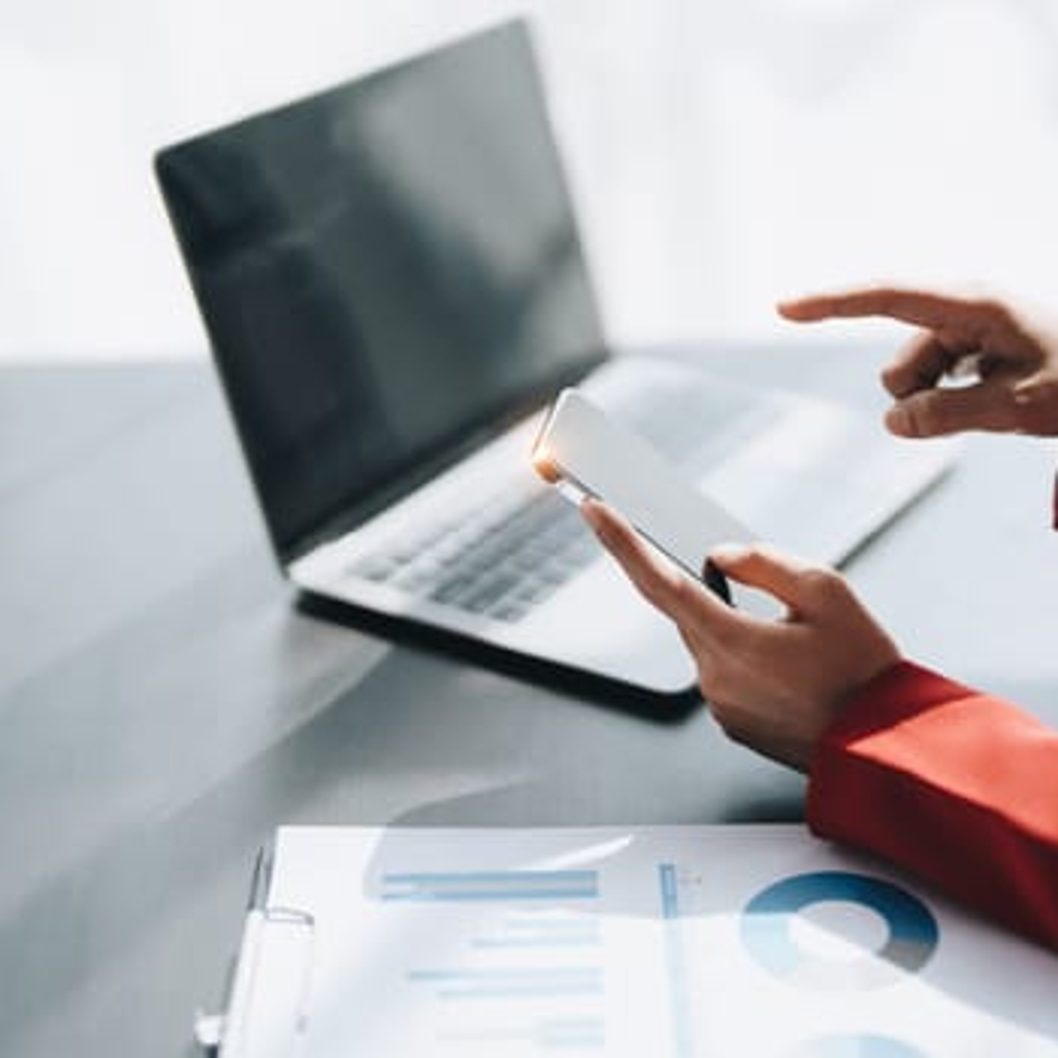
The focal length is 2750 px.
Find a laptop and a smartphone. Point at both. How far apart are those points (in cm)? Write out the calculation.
Laptop: pixel (464, 364), depth ≈ 134.4 cm
Smartphone: pixel (636, 485), depth ≈ 115.2 cm
Difference in the image plane ≈ 10.7 cm
Depth difference = 134.4 - 115.2 = 19.2 cm
Total distance = √(difference in the image plane² + depth difference²) = √(10.7² + 19.2²) = 22.0 cm
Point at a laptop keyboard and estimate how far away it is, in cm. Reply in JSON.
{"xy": [548, 524], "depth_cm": 128.8}
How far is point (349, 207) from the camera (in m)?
1.27
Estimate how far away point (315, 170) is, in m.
1.26
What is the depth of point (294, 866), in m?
1.07
